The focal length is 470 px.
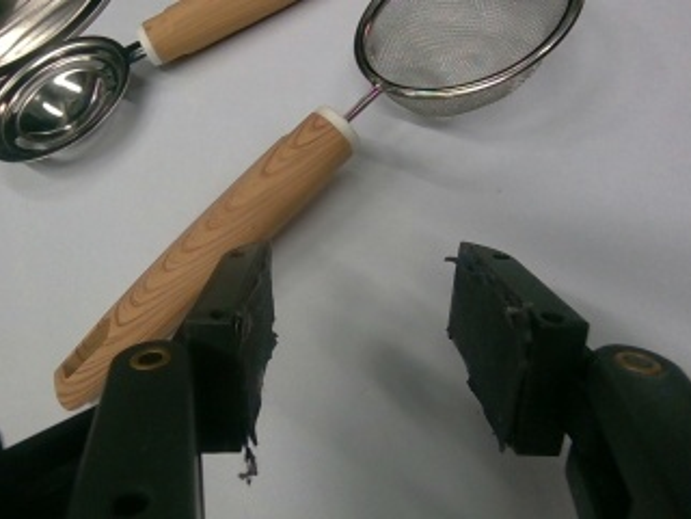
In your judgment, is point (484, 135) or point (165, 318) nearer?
point (165, 318)

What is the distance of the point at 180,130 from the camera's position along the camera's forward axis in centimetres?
19.2

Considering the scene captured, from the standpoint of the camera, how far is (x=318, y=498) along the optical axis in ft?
0.42

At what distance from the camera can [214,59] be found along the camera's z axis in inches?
8.06

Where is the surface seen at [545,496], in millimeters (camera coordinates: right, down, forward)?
(49, 58, 118)

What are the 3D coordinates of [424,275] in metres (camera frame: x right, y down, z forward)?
(0.024, 0.005, 0.147)

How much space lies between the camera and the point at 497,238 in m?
0.15

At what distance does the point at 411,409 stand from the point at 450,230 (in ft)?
0.19

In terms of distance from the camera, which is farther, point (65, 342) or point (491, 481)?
point (65, 342)

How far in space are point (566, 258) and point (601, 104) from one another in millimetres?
58

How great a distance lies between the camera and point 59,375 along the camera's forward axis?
13.8cm

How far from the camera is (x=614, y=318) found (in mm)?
132

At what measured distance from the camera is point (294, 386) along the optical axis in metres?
0.14

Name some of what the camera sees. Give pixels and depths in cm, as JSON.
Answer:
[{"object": "strainer", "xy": [217, 230], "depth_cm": 13.9}]

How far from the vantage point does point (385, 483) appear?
0.13 metres

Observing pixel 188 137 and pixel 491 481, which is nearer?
pixel 491 481

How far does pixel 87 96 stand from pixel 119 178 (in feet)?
0.15

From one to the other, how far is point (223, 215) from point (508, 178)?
9.2 centimetres
